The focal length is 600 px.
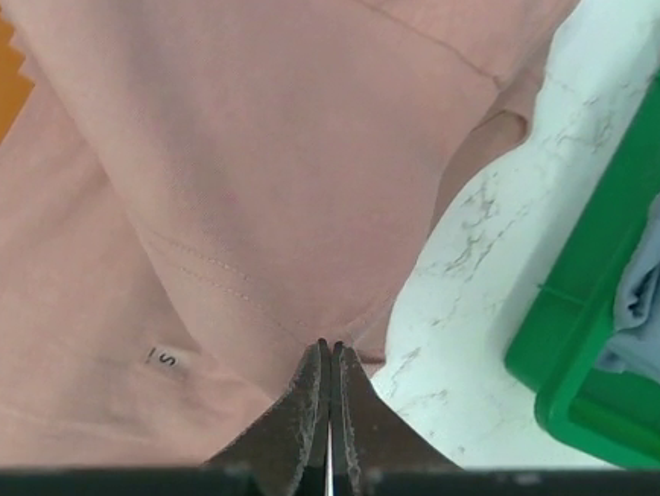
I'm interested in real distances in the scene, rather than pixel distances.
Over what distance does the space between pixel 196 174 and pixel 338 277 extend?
76 millimetres

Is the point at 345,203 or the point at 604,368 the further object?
the point at 604,368

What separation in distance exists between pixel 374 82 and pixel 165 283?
123 mm

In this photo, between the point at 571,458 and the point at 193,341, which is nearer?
the point at 193,341

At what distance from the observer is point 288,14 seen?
24.9cm

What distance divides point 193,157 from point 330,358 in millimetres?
131

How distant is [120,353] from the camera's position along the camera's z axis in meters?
0.261

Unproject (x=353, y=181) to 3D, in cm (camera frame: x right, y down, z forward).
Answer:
(1.1, -2.9, 26.3)

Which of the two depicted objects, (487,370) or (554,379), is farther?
(487,370)

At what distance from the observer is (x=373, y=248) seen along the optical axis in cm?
26.9

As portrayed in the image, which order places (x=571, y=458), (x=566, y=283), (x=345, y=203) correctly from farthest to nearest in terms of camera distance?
(x=571, y=458), (x=566, y=283), (x=345, y=203)

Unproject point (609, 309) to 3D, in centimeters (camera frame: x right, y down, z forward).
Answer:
(12.5, 2.8, 26.2)

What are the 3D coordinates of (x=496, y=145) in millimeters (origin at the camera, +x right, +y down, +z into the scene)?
(81, -50, 291)

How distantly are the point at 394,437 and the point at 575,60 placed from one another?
0.903ft

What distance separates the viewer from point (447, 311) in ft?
1.013

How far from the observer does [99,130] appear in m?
0.222

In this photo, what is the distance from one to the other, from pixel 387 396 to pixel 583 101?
0.185 m

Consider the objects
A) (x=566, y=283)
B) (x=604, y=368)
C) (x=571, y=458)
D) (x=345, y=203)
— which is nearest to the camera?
(x=345, y=203)

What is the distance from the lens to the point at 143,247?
25.5cm

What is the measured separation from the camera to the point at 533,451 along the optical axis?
346 millimetres

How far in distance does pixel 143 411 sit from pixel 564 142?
24.9cm

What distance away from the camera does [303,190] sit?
0.848 ft

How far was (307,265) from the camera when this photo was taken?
26.1cm
